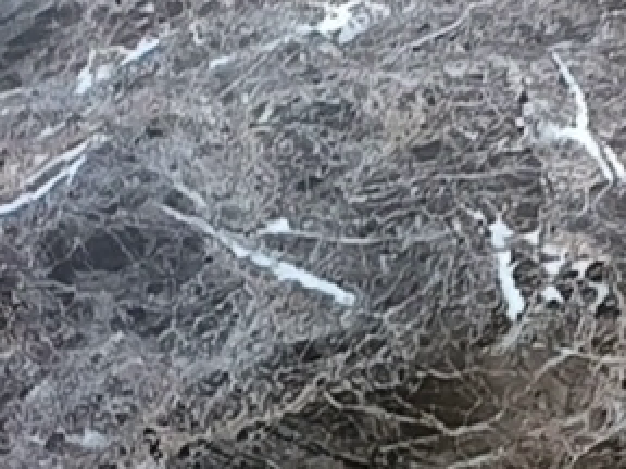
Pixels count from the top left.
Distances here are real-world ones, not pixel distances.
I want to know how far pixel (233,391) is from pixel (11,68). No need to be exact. Around 21 centimetres
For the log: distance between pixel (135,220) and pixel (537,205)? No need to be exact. Around 15 centimetres
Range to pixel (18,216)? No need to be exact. Around 29 centimetres
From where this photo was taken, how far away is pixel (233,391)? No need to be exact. Around 24 centimetres
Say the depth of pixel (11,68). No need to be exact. Around 34 centimetres
